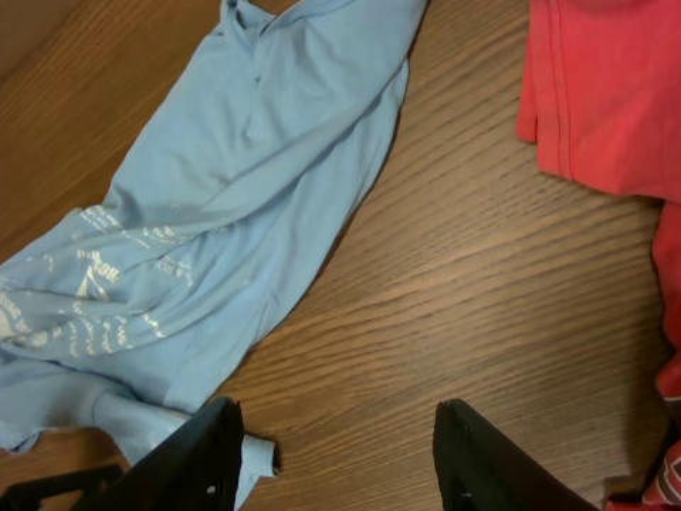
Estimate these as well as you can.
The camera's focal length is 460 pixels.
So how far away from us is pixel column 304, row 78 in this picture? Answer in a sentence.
That's 35.3 cm.

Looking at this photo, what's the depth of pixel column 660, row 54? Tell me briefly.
Around 25.2 cm.

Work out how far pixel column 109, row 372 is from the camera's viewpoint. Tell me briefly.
About 43.2 cm.

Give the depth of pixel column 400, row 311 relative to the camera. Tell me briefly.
Somewhere near 32.9 cm.

